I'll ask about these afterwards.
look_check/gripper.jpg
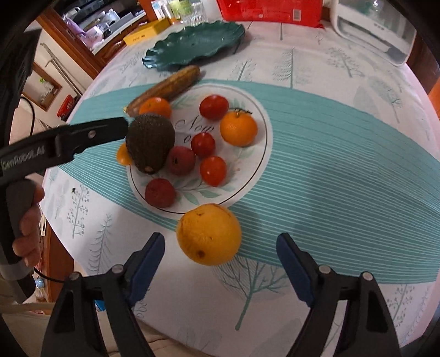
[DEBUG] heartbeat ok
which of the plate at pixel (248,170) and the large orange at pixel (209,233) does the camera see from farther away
the plate
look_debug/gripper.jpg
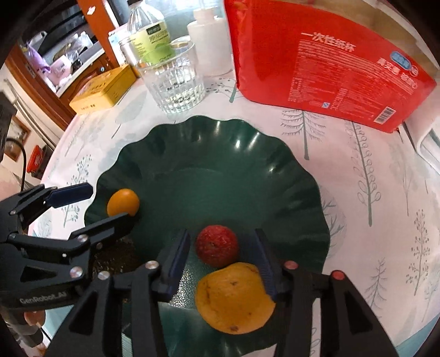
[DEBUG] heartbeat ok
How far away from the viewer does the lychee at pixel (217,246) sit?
11.4 centimeters
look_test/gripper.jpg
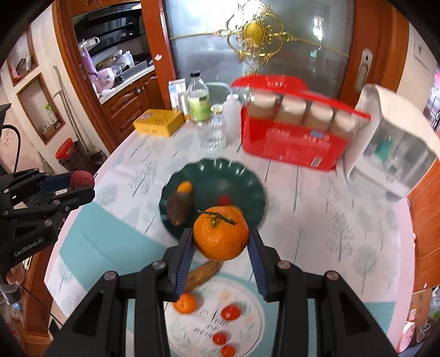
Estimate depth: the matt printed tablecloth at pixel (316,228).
33.9 centimeters
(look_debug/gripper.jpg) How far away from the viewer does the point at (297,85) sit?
15.0 centimeters
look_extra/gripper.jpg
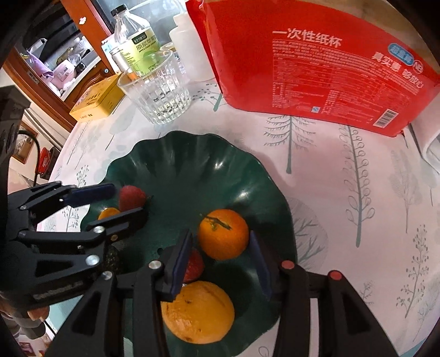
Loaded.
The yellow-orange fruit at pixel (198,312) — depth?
8.7 centimeters
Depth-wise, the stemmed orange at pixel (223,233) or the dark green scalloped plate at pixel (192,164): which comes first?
the stemmed orange
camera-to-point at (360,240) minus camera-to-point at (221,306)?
2.6 centimeters
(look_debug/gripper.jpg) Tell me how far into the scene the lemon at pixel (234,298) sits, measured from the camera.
8.2 centimeters
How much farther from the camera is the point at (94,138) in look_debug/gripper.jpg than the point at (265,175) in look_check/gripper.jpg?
6.3 centimeters
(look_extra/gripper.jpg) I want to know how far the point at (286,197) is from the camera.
15.2 centimeters
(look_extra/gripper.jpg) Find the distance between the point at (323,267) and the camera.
12.1 centimeters
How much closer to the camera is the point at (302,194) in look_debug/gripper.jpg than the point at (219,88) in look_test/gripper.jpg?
39.4 centimeters
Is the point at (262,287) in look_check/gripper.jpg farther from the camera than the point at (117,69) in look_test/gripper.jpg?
no
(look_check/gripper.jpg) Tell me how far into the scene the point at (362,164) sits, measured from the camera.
14.9 centimeters
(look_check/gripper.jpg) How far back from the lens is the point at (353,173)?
14.9 centimeters
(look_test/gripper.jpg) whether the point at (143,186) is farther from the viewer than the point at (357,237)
yes
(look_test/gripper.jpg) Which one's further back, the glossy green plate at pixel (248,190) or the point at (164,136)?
the point at (164,136)
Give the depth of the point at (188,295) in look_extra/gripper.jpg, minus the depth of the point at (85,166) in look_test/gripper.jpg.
-100.2 centimeters
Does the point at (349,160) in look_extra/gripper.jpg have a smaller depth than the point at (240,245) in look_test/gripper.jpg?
no
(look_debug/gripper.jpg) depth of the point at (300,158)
16.6 centimeters
